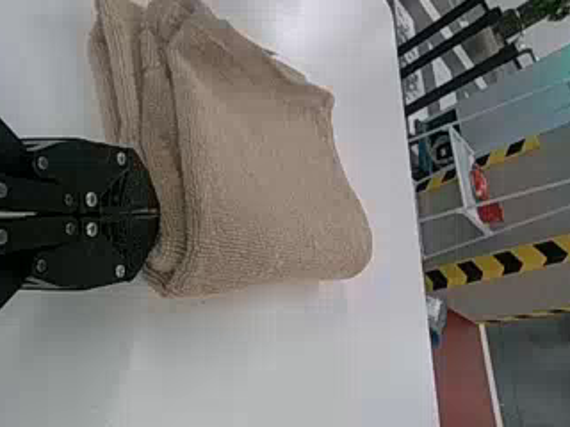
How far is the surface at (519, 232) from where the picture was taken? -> 189.2 cm
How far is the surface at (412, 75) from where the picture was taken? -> 355.9 cm
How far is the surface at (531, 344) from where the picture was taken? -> 346.9 cm
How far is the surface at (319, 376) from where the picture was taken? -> 29.6 cm
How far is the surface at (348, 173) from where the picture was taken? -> 43.7 cm
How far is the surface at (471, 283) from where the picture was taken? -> 206.7 cm
